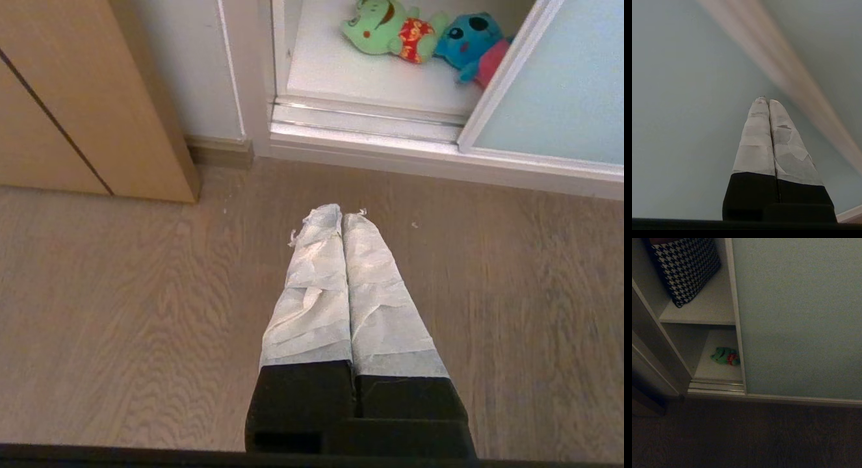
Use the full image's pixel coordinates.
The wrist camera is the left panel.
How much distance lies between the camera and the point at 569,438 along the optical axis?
26.94 inches

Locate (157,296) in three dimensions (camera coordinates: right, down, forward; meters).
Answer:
(-0.278, 0.112, 0.747)

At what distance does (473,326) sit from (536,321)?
0.389 ft

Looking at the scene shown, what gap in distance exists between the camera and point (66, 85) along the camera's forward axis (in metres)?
0.517

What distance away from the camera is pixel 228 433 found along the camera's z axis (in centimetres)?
66.1

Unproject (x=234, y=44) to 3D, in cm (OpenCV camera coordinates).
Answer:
(-11.3, -27.4, 61.0)

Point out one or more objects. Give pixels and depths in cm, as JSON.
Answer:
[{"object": "wooden floor", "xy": [42, 312], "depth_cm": 72.5}, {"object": "blue plush toy", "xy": [469, 42], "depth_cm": 82.3}]

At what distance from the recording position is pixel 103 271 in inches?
29.95

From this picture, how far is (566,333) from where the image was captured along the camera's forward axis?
757 millimetres

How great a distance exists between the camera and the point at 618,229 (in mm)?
852

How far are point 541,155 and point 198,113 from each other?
0.645 meters

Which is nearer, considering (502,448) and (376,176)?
(502,448)

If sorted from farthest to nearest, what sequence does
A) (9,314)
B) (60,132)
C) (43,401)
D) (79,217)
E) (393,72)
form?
(393,72)
(79,217)
(9,314)
(43,401)
(60,132)

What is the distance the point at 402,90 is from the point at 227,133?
363mm

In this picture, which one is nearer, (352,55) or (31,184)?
(31,184)

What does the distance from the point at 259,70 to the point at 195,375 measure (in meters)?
0.507

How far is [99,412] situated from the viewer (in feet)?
2.178

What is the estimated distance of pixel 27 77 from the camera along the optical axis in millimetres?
506
